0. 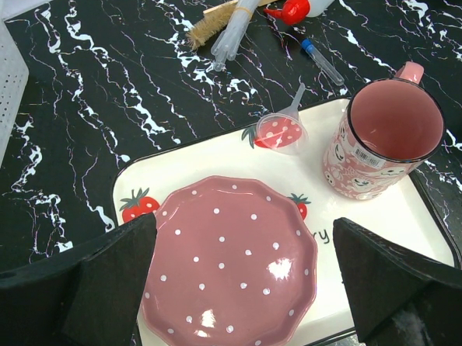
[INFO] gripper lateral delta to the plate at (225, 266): 0.025 m left
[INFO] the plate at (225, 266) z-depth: 0.331 m
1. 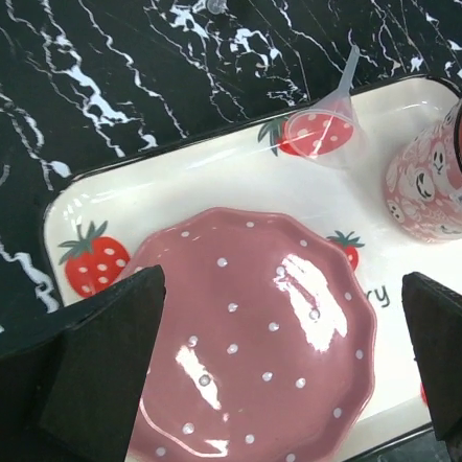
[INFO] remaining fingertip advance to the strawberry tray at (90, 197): 0.128 m
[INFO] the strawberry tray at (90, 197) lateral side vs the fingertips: left
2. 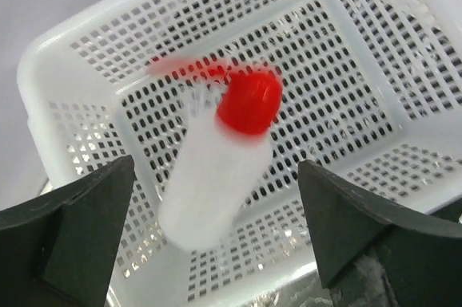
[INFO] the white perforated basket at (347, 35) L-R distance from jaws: 0.141 m right
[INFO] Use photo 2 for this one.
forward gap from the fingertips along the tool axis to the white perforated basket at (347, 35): 0.216 m
